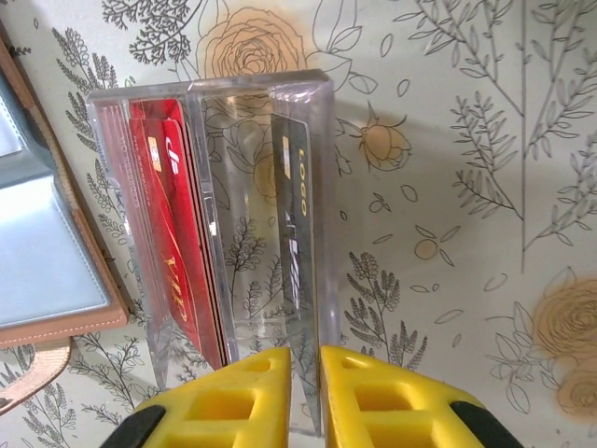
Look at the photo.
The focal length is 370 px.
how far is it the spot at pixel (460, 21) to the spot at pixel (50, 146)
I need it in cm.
16.3 cm
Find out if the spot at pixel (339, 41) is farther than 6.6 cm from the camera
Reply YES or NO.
YES
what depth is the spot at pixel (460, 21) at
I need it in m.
0.122 m
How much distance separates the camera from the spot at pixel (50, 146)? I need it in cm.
14.8 cm
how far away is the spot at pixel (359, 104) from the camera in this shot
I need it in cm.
13.4 cm
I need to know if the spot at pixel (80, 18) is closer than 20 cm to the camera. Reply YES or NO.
YES
